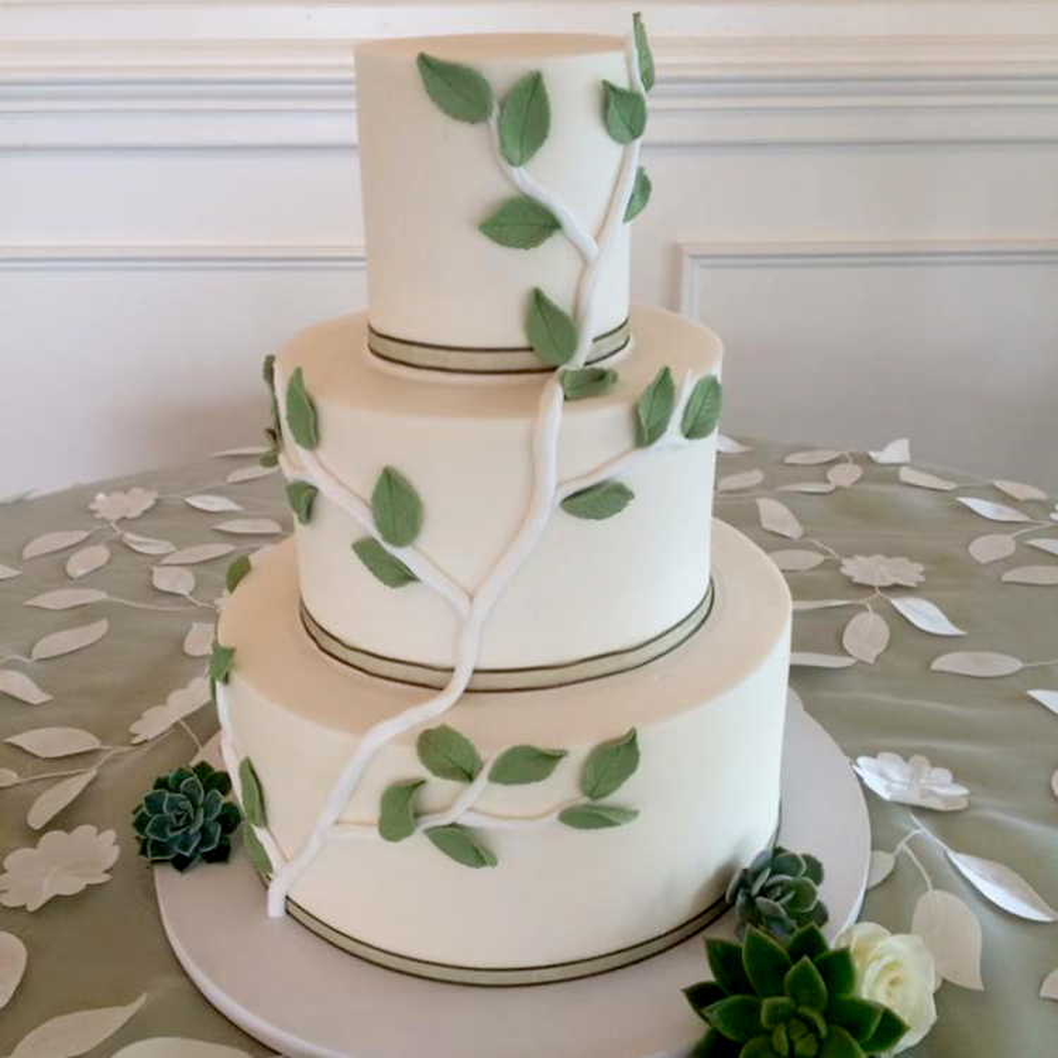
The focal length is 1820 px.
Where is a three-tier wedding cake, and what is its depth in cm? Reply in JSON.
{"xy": [501, 552], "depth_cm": 96.8}
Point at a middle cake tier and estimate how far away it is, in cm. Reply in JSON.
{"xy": [488, 502], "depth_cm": 95.8}
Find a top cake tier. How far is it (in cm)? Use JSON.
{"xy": [467, 188], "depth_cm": 94.6}
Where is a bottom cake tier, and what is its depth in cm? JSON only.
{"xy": [531, 827], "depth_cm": 97.7}
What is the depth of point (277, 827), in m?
1.05
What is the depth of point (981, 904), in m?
1.08
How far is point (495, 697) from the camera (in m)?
0.99
